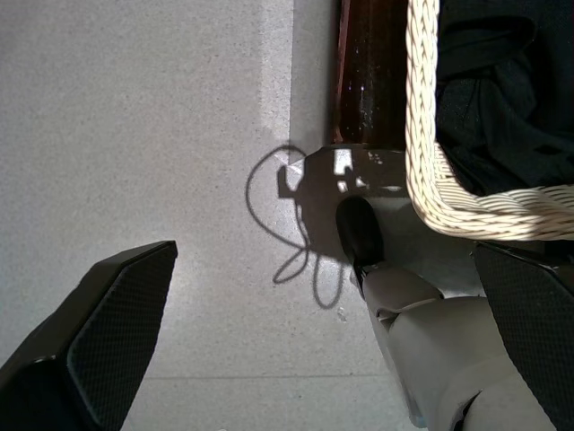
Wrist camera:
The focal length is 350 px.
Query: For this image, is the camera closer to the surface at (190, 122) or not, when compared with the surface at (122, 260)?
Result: nope
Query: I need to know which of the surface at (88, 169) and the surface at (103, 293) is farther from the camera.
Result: The surface at (88, 169) is the more distant one.
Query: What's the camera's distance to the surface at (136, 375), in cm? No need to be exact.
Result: About 8 centimeters from the camera.
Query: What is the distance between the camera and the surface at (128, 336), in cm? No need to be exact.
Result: The camera is 8 centimeters from the surface at (128, 336).
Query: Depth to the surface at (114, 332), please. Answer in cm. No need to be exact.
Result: Maybe 7 centimeters.
